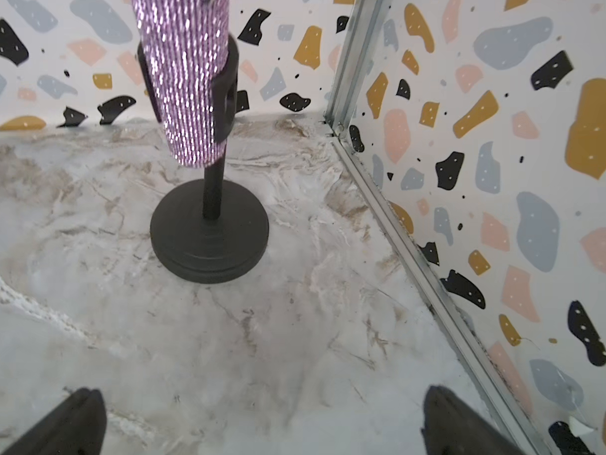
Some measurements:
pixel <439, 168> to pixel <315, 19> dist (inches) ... 8.9
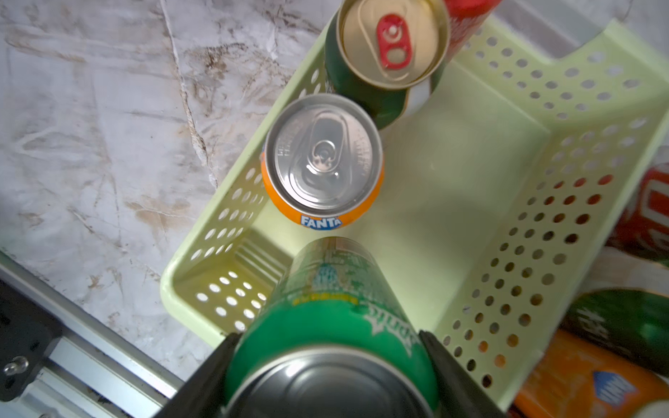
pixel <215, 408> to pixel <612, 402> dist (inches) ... 7.4
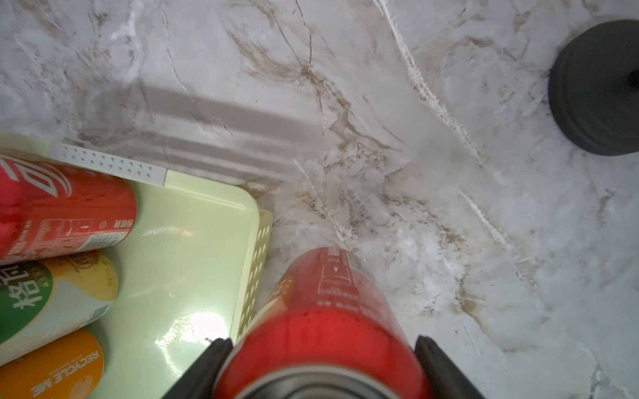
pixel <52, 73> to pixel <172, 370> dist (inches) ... 11.5
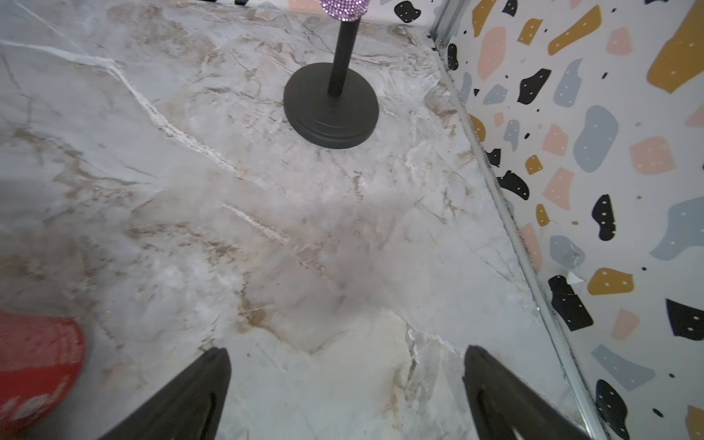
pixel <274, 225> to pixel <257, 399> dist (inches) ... 5.0
